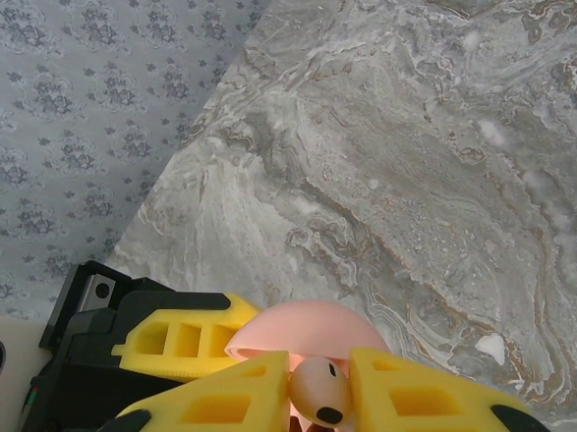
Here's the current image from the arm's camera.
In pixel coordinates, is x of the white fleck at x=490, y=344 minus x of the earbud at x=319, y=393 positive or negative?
positive

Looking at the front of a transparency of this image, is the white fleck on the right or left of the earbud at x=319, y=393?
right

